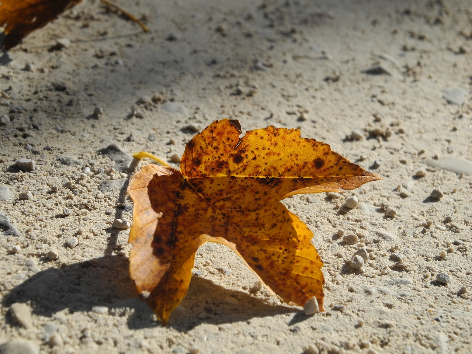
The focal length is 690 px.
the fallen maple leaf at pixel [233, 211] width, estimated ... 2.8 in.
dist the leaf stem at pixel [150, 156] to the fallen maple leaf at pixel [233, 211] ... 1.7 in.
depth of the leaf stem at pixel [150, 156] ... 9.1 in.
